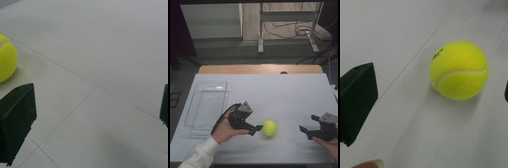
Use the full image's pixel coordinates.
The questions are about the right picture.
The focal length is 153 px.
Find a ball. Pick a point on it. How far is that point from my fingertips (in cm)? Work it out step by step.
Where the fingertips would meet: pixel (438, 77), depth ≈ 10.8 cm
Ball: pixel (458, 70), depth ≈ 14.7 cm
Ahead = object depth - fingertip depth = 14.7 - 10.8 = 3.9 cm
Right of the fingertips ≈ 2.1 cm
Down from the fingertips ≈ -0.9 cm
Straight-line distance = √(ahead² + right² + down²) = √(3.9² + 2.1² + (-0.9)²) = 4.5 cm
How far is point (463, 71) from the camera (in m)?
0.146
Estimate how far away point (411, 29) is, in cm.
23.6
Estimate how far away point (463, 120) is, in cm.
18.7
